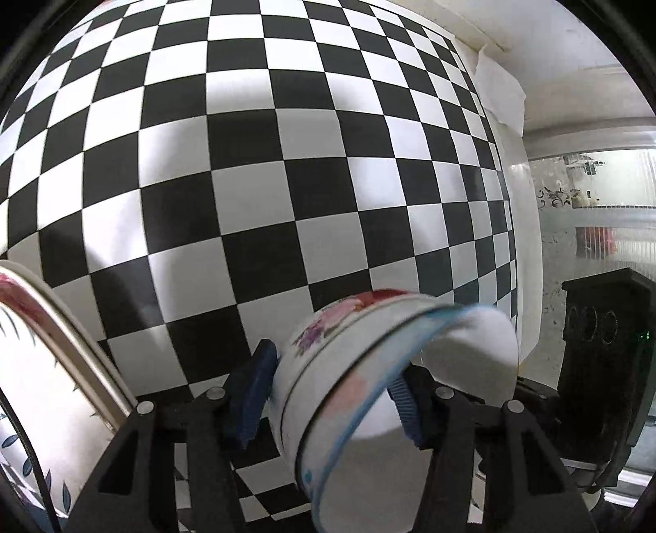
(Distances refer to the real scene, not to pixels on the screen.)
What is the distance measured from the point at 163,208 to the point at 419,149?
174mm

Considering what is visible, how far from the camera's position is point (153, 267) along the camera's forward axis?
9.8 cm

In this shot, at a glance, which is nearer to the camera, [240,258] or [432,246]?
[240,258]

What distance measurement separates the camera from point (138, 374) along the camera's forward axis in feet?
0.309

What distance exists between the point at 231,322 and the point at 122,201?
86mm

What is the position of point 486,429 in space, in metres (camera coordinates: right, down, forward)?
(0.054, 0.051, 0.060)

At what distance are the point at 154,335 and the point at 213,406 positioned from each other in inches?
2.31

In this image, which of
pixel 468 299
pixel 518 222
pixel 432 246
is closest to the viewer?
pixel 432 246

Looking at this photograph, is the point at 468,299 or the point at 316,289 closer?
the point at 316,289

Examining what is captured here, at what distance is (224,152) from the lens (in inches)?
4.27

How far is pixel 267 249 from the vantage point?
12.2 cm

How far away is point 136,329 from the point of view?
94 millimetres

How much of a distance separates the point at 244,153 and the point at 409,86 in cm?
15.8

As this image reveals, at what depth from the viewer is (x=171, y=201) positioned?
0.326 feet

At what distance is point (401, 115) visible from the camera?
0.155 metres

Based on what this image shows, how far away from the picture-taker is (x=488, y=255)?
0.208 metres

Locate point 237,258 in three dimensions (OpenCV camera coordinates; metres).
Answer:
(-0.044, -0.009, 0.116)

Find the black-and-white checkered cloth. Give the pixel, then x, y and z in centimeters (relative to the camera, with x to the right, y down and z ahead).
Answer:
(267, 164), at (-3.2, -5.9, 11.8)
